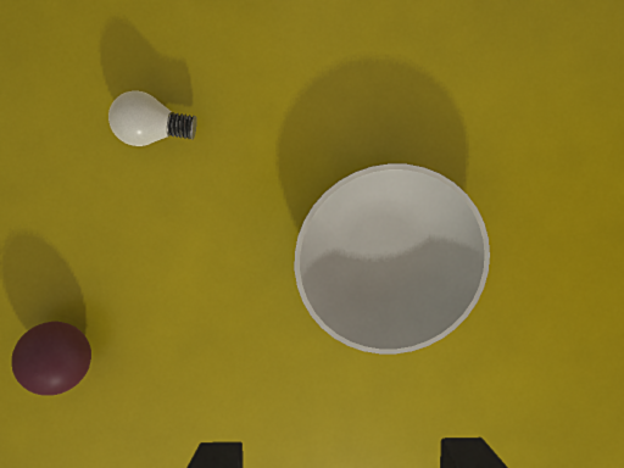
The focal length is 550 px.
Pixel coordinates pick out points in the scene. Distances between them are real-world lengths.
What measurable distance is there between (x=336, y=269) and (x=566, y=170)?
153mm

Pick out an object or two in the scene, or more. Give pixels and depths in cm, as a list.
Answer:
- ball [51, 358]: 30.6 cm
- bowl [391, 258]: 34.0 cm
- bulb [146, 120]: 29.3 cm

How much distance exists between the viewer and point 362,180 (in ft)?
1.028

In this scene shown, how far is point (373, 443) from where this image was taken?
37.1 cm

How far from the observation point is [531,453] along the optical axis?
379 millimetres

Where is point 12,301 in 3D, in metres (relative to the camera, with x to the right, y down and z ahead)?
(-0.184, 0.042, 0.339)

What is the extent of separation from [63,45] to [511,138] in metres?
0.265

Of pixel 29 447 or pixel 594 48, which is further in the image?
pixel 29 447

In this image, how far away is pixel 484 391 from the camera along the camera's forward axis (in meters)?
0.367

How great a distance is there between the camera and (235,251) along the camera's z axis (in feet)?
1.110

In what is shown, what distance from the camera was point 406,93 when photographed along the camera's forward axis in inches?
12.71

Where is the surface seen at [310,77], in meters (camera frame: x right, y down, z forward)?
(-0.001, -0.091, 0.318)

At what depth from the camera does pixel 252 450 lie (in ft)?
1.207

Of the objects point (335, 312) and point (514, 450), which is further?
point (514, 450)

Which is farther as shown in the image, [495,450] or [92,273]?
[495,450]

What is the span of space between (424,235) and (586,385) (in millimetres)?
157

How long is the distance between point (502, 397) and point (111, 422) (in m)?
0.259

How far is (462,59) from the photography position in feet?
1.051
